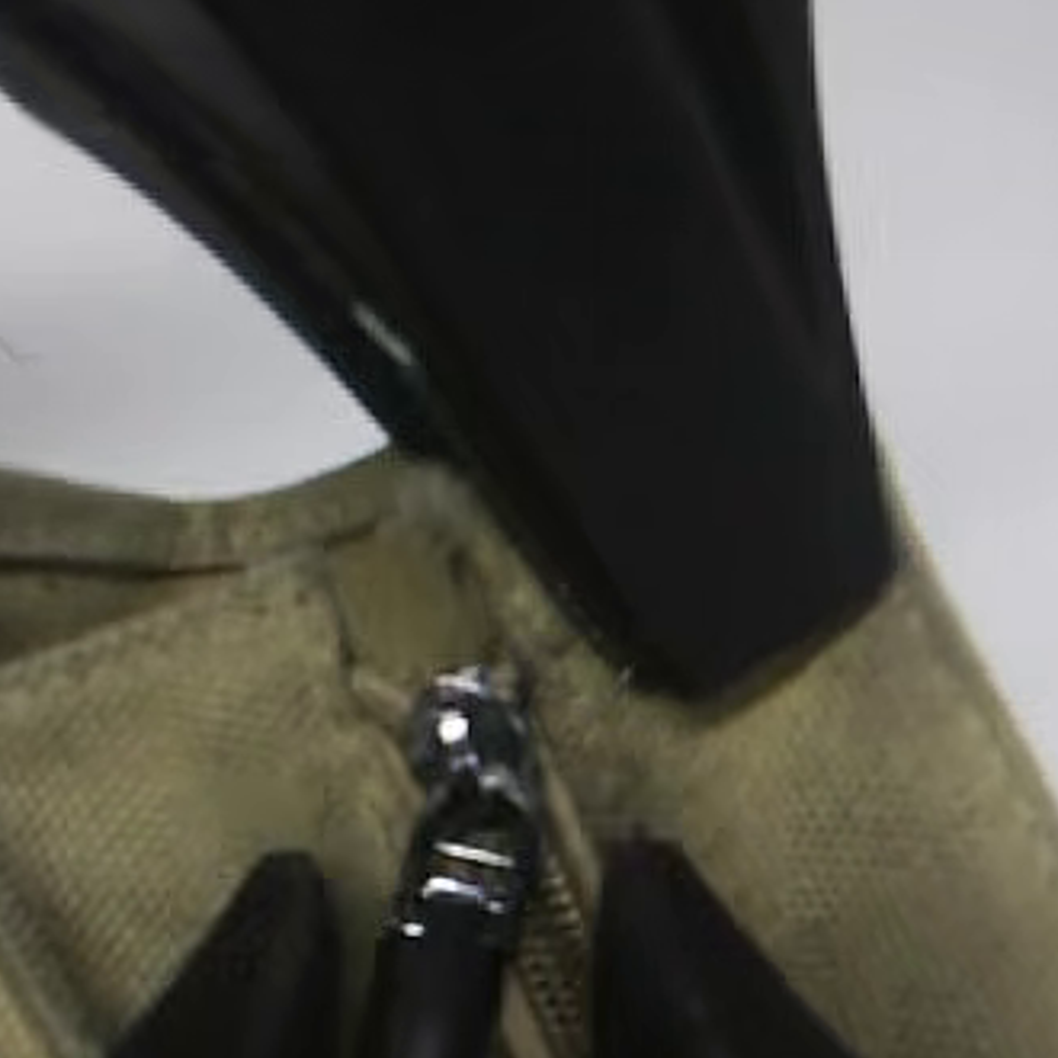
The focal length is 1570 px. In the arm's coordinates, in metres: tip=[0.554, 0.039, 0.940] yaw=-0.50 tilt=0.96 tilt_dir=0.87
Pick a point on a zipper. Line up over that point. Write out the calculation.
Zipper: pixel (472, 796)
Spot straight below the gripper: (459, 1008)
Offset right in the image ≈ 0.001 m
Offset up in the image ≈ 0.017 m
Image right, in the arm's axes = (cos(yaw), sin(yaw)) = (cos(-0.50), sin(-0.50)) = (0.878, -0.479)
Image up, in the arm's axes = (-sin(yaw), cos(yaw)) = (0.479, 0.878)
Move = offset right * image right + offset up * image up = 0.001 * (0.878, -0.479) + 0.017 * (0.479, 0.878) = (0.009, 0.014) m
Target = tip + move = (0.554, 0.039) + (0.009, 0.014) = (0.563, 0.053) m
Distance to move = sqrt(0.009^2 + 0.014^2) = 0.017 m
Lined up already (within 0.02 m)? 0.017 < 0.02, so yes
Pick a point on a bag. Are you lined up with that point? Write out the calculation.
Bag: pixel (97, 790)
Spot straight below the gripper: (459, 1008)
Offset right in the image ≈ -0.029 m
Offset up in the image ≈ 0.020 m
Image right, in the arm's axes = (cos(yaw), sin(yaw)) = (cos(-0.50), sin(-0.50)) = (0.878, -0.479)
Image up, in the arm's axes = (-sin(yaw), cos(yaw)) = (0.479, 0.878)
Move = offset right * image right + offset up * image up = -0.029 * (0.878, -0.479) + 0.020 * (0.479, 0.878) = (-0.016, 0.031) m
Target = tip + move = (0.554, 0.039) + (-0.016, 0.031) = (0.538, 0.070) m
Distance to move = sqrt((-0.016)^2 + 0.031^2) = 0.035 m
Lined up (within 0.02 m)? 0.035 >= 0.02, so no
